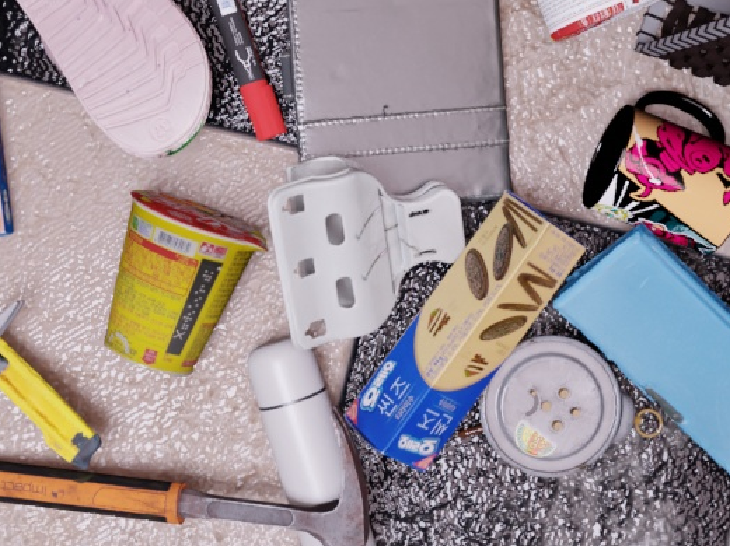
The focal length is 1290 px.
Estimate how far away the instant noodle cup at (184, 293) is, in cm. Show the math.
Endpoints: (202, 203), (148, 366)
Real span ≈ 12.3 cm
Span in the image = √((202 - 148)² + (366 - 203)²) = 172 px
Depth = focal length · real span / span in the image = 1290 · 12.3 / 172 = 92.3 cm
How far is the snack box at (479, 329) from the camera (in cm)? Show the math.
Endpoints: (546, 220), (378, 451)
Real span ≈ 20.7 cm
Span in the image = √((546 - 378)² + (451 - 220)²) = 286 px
Depth = focal length · real span / span in the image = 1290 · 20.7 / 286 = 93.4 cm
